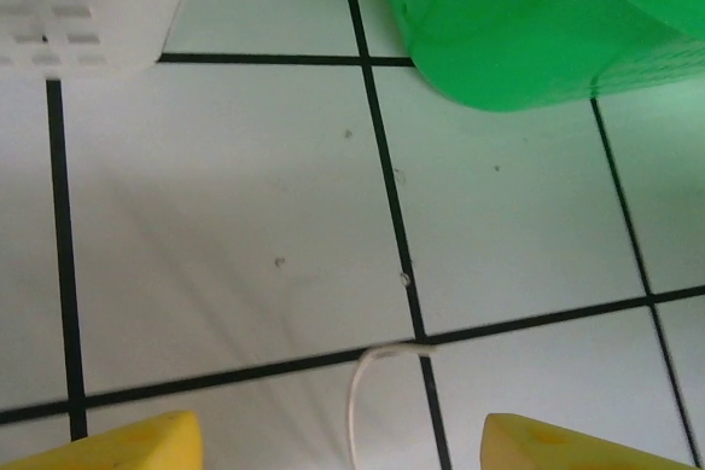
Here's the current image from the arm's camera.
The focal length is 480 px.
Compared with the jaws, is the white basket seen at [54, 23] on the left or the right?
A) left
B) right
A
camera image wise should i go up or down to be aiming at the white basket seen at [54, 23]
A) up
B) down
A
Looking down the gripper's axis, how far ahead of the tips is the white basket seen at [54, 23]?
A) 6.6cm
B) 17.0cm
C) 10.6cm
D) 4.1cm
D
what in-plane offset gets the end effector aligned with the green basket seen at [502, 39] in the wrist cam view
A) 4.4cm to the right and 6.9cm down
B) 4.4cm to the left and 6.9cm down
C) 4.4cm to the right and 6.9cm up
D) 4.4cm to the left and 6.9cm up
C
How far from the camera would you say the green basket seen at [502, 39] is?
A) 4.0cm
B) 12.9cm
C) 2.2cm
D) 7.2cm
B
